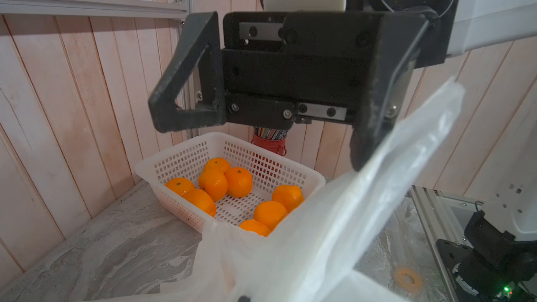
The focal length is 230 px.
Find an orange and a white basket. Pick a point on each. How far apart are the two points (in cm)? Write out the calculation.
Orange: pixel (238, 176), depth ≈ 55.8 cm
White basket: pixel (181, 161), depth ≈ 56.8 cm
Gap across the image ≈ 14.5 cm
Depth gap = 56.8 − 55.8 = 1.0 cm
Distance = √(gap across the image² + depth gap²) = √(14.5² + 1.0²) = 14.5 cm
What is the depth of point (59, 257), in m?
0.424
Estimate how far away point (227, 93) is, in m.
0.158
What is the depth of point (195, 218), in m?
0.438
